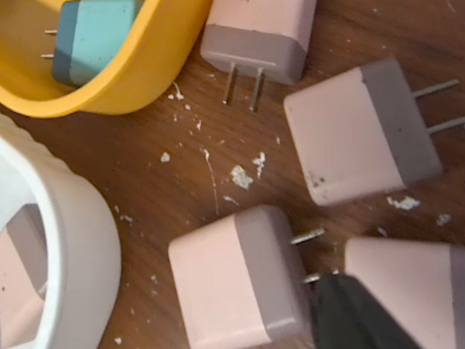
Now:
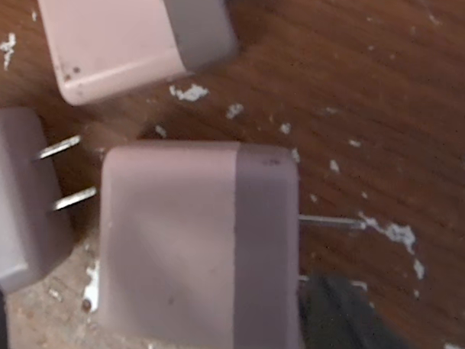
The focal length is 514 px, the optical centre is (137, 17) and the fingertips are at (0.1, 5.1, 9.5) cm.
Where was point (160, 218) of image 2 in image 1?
[393, 292]
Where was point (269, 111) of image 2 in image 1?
out of view
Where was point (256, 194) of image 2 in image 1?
out of view
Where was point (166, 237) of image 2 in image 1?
[397, 308]
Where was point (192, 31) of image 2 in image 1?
[407, 156]
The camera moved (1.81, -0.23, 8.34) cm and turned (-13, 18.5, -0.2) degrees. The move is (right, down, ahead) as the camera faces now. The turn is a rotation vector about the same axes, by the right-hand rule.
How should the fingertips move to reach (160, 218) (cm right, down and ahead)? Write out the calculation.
Same point in image 1: (393, 292)
Lens distortion: small, but non-square pixels can throw off triangulation
Estimated depth ≈ 12.5 cm
Right of the camera ≈ 0.6 cm
Down from the camera ≈ 4.6 cm
From the fingertips = (right, down, depth) - fingertips = (0.6, 4.6, 12.5) - (0.1, 5.1, 9.5) = (0.5, -0.5, 3.0) cm
Would closing now pinch that exact spot? no
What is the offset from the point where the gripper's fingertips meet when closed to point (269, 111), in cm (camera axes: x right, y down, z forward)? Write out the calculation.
Same point in image 1: out of view, so can't triangulate
Estimated depth ≈ 14.7 cm
Right of the camera ≈ 3.8 cm
Down from the camera ≈ 2.5 cm
From the fingertips = (right, down, depth) - fingertips = (3.8, 2.5, 14.7) - (0.1, 5.1, 9.5) = (3.7, -2.6, 5.2) cm
Would closing now pinch that exact spot? no
